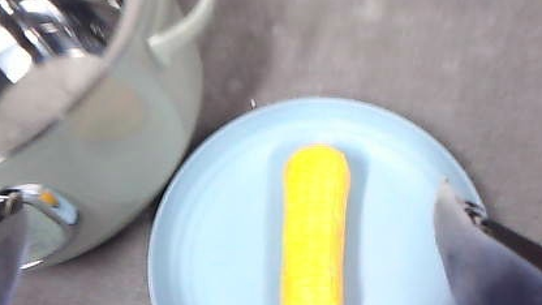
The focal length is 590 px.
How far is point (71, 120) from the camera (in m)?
0.299
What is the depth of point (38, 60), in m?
0.460
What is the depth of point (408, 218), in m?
0.358
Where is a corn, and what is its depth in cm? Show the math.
Position in the image: (317, 174)
Opposite edges: (283, 261), (342, 263)
Apparent size = sqrt((342 - 283)^2 + (263 - 261)^2) = 59 px
Real size ≈ 3.2 cm
Depth = focal length * real size / apparent size = 590 * 3.2 / 59 = 32.0 cm
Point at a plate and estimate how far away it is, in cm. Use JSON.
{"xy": [215, 239], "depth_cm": 37.7}
